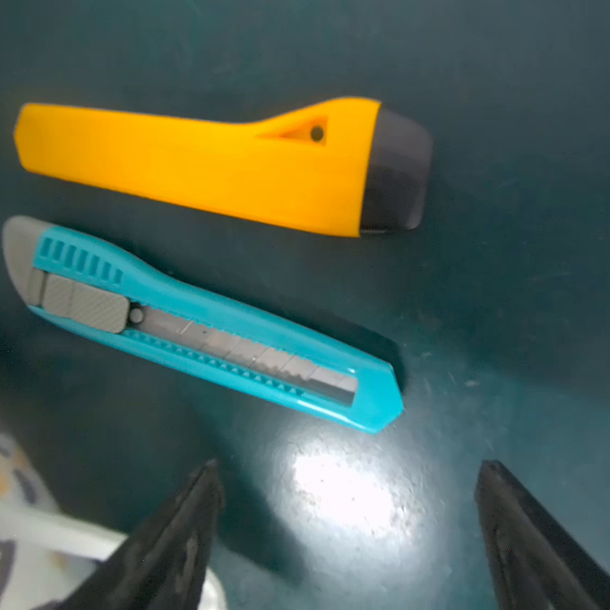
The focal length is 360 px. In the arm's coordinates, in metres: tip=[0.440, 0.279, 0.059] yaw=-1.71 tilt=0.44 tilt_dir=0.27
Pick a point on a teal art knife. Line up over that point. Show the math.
Teal art knife: at (204, 328)
Spot straight below the gripper: (353, 432)
Gap right in the image ≈ -0.056 m
Gap up in the image ≈ 0.033 m
Image right, in the arm's axes = (cos(yaw), sin(yaw)) = (cos(-1.71), sin(-1.71)) = (-0.139, -0.990)
Image up, in the arm's axes = (-sin(yaw), cos(yaw)) = (0.990, -0.139)
Move = gap right * image right + gap up * image up = -0.056 * (-0.139, -0.990) + 0.033 * (0.990, -0.139) = (0.040, 0.051) m
Target = tip + move = (0.440, 0.279) + (0.040, 0.051) = (0.480, 0.330) m
Distance to move = sqrt(0.040^2 + 0.051^2) = 0.065 m
Lined up before moving (within 0.02 m)? 0.065 >= 0.02, so no
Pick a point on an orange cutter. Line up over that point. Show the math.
Orange cutter: at (204, 160)
Spot straight below the gripper: (353, 432)
Gap right in the image ≈ -0.051 m
Gap up in the image ≈ 0.088 m
Image right, in the arm's axes = (cos(yaw), sin(yaw)) = (cos(-1.71), sin(-1.71)) = (-0.139, -0.990)
Image up, in the arm's axes = (-sin(yaw), cos(yaw)) = (0.990, -0.139)
Move = gap right * image right + gap up * image up = -0.051 * (-0.139, -0.990) + 0.088 * (0.990, -0.139) = (0.094, 0.038) m
Target = tip + move = (0.440, 0.279) + (0.094, 0.038) = (0.534, 0.317) m
Distance to move = sqrt(0.094^2 + 0.038^2) = 0.101 m
Lined up before moving (within 0.02 m)? 0.101 >= 0.02, so no
